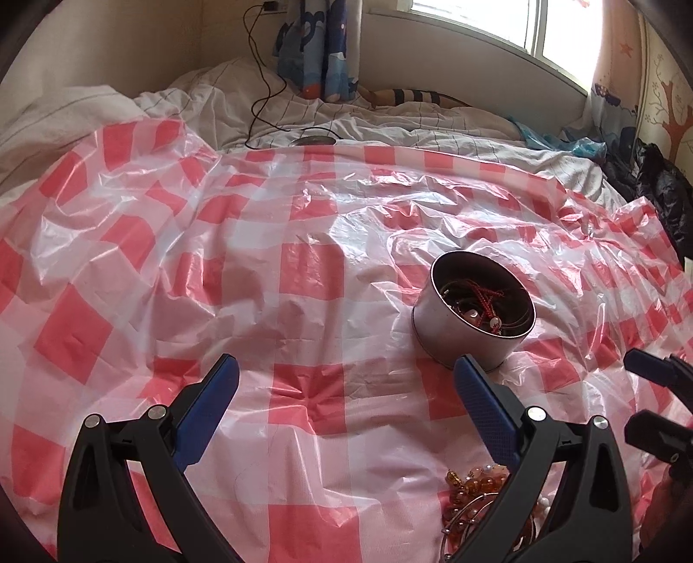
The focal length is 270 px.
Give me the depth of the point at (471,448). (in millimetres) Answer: approximately 144 millimeters
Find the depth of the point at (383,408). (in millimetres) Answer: approximately 165 millimeters
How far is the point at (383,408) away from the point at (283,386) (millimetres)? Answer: approximately 72 millimeters
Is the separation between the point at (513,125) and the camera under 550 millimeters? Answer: no
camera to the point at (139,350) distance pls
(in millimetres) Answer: approximately 169 millimeters
